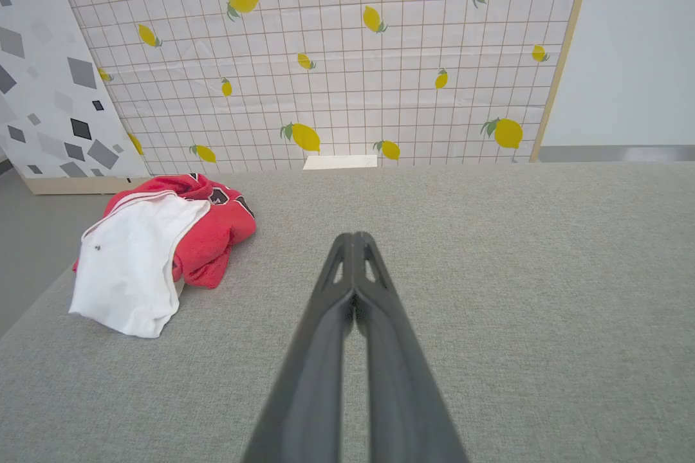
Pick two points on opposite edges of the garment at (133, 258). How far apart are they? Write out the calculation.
True size ~ 12.2 cm
Opposite edges: (111, 328), (156, 191)
Size in the image = sqrt((156 - 111)**2 + (328 - 191)**2) = 144 px
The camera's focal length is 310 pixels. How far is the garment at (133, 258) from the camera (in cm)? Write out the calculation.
Distance from the camera = focal length * true size / size in the image = 310 * 12.2 / 144 = 26.3 cm
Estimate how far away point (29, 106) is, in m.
0.957
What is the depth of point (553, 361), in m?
0.204
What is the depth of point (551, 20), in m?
0.713
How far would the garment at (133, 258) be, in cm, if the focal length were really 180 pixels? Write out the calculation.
Distance from the camera = focal length * true size / size in the image = 180 * 12.2 / 144 = 15.2 cm
